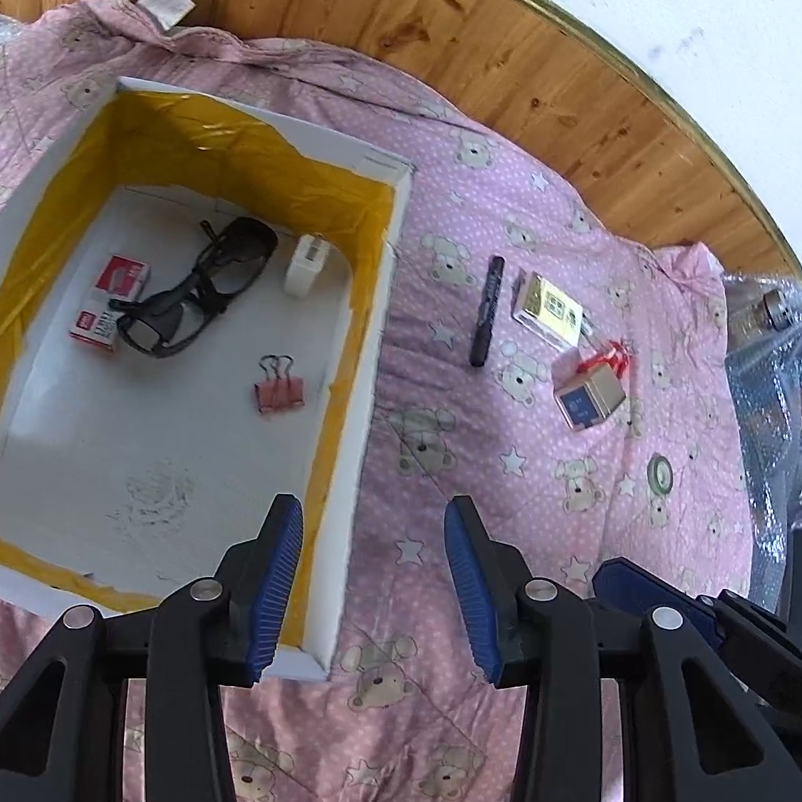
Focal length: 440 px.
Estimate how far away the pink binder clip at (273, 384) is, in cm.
31.8
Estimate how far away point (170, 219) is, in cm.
31.3
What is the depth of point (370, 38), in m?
0.37
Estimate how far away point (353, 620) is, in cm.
27.8
